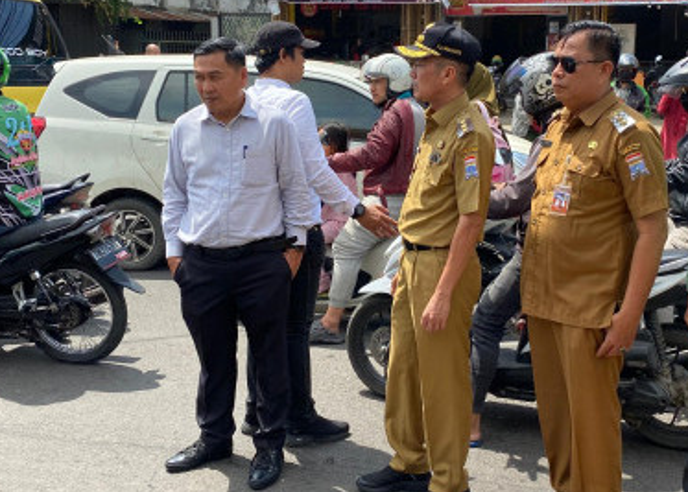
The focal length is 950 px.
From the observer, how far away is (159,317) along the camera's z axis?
6526 mm

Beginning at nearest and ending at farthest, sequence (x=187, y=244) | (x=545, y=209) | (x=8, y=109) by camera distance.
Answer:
(x=545, y=209), (x=187, y=244), (x=8, y=109)

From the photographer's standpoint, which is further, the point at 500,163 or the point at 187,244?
the point at 500,163

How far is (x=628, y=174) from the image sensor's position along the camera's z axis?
3072mm

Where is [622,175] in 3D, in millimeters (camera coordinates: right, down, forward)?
(913, -230, 3092)

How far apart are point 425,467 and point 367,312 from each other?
3.90 ft

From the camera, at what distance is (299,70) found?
4.44 meters

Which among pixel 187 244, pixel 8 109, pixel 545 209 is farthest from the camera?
pixel 8 109

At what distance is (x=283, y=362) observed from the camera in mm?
4134

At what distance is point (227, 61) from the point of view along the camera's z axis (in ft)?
12.6

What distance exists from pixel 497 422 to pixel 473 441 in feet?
1.06

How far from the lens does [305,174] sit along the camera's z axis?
13.3ft

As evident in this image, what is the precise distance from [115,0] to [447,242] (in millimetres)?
17898

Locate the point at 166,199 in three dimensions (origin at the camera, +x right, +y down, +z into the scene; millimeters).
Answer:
(-759, -200, 4112)

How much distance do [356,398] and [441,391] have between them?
1494mm

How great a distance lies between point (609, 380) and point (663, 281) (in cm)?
108

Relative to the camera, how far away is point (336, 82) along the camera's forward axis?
7047 mm

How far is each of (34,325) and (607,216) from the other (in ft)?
11.7

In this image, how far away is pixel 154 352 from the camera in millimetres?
5813

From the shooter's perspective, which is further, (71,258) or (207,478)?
(71,258)

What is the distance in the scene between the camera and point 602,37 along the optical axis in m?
3.14

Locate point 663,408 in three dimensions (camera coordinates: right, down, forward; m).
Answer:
(1.41, 0.71, 4.21)

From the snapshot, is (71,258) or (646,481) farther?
(71,258)
